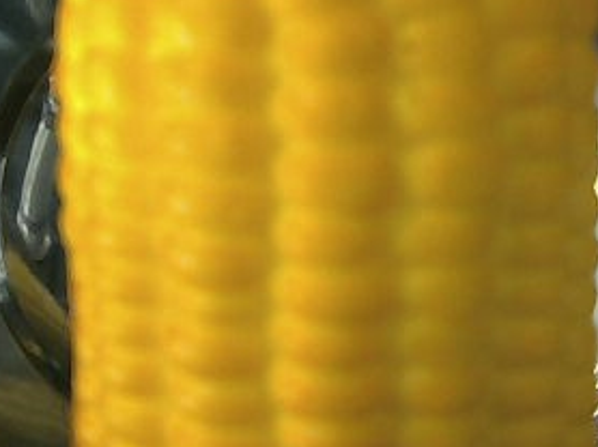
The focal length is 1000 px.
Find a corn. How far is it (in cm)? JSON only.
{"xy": [328, 20], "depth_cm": 8.8}
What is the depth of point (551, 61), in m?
0.10
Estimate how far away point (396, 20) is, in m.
0.09
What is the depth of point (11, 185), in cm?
22.8
